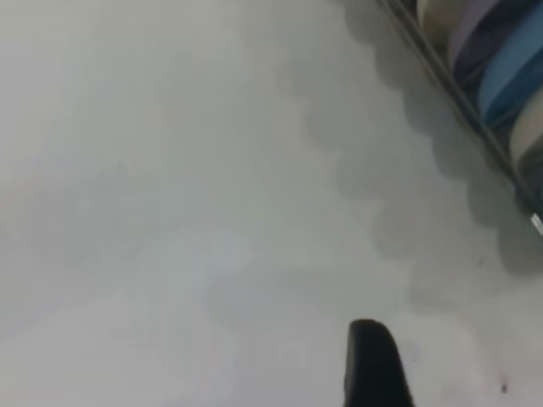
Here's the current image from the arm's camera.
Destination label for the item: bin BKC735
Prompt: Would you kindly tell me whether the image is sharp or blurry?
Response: Rather blurry

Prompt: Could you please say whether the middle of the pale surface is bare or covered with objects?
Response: Bare, apart from shadows

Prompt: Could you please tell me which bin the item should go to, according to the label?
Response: Bin BKC735

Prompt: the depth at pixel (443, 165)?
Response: 16 inches.

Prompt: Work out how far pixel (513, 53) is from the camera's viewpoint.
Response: 14 inches.

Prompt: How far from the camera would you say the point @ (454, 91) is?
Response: 18 inches.

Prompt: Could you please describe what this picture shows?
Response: A blurry view of a pale, mostly bare surface with faint scalloped shadows, a row of rounded blue, beige and purplish items behind a thin dark edge at the upper right, and a dark rounded finger-like tip at the bottom.

